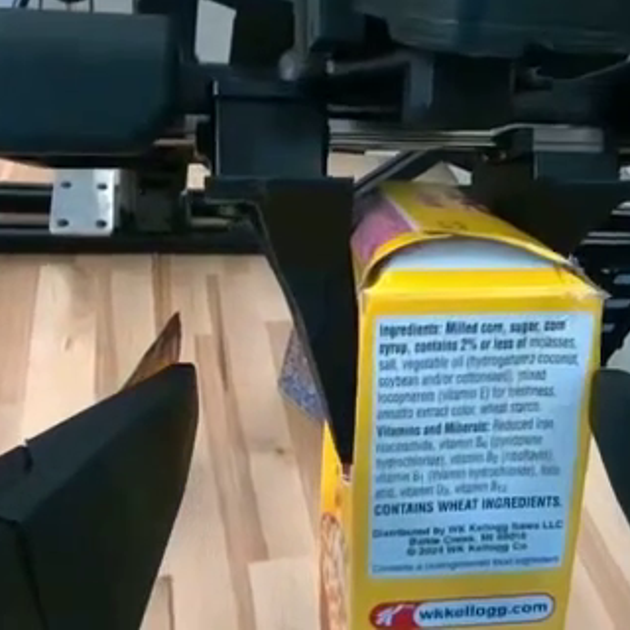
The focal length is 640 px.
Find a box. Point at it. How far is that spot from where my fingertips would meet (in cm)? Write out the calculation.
Where the fingertips would meet: pixel (397, 393), depth ≈ 11.0 cm
Box: pixel (453, 503), depth ≈ 11.2 cm
Forward = object depth - fingertip depth = 11.2 - 11.0 = 0.2 cm
Right of the fingertips ≈ 1.0 cm
Down from the fingertips ≈ 2.0 cm
Straight-line distance = √(forward² + right² + down²) = √(0.2² + 1.0² + 2.0²) = 2.2 cm
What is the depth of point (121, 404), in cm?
8.9
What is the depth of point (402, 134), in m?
0.15
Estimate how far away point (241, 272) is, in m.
0.56
